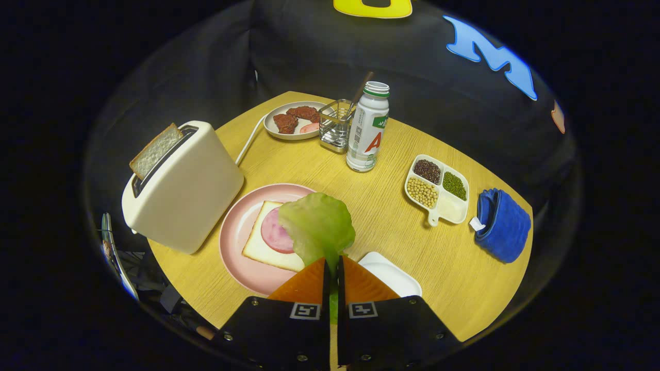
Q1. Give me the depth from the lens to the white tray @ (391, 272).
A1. Its depth is about 22.1 cm.

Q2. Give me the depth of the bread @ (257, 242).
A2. Its depth is about 22.8 cm.

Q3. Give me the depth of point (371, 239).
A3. Its depth is about 27.0 cm.

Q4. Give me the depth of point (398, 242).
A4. Its depth is about 26.5 cm.

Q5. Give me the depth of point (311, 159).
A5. Its depth is about 37.4 cm.

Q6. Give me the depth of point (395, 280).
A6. Its depth is about 21.2 cm.

